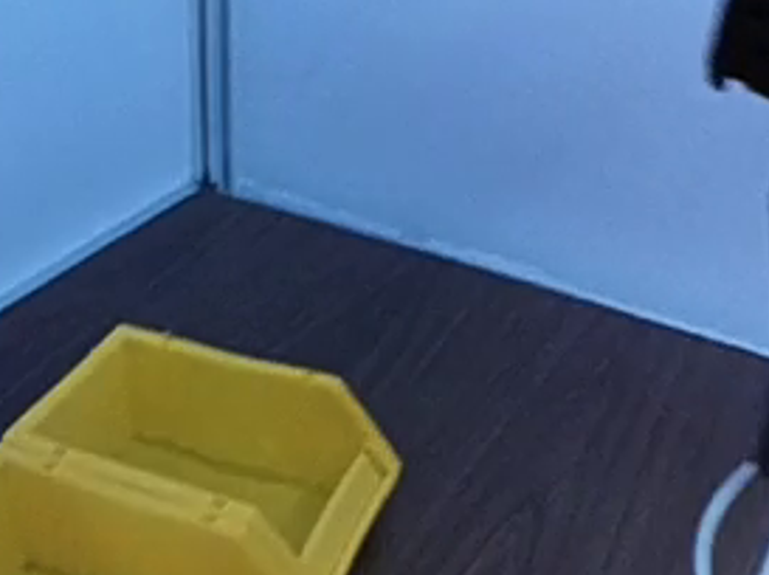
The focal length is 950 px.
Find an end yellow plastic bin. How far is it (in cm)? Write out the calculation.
Location: (181, 418)
Edges: (84, 361), (373, 520)
Size in pixels = √((373 − 84)² + (520 − 361)²) = 330 px
Physical size ≈ 18.2 cm
Distance = focal length × physical size ÷ size in pixels = 950 × 18.2 ÷ 330 = 52.4 cm
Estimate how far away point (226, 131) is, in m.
0.93
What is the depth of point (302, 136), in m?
0.89
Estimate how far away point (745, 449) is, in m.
0.58
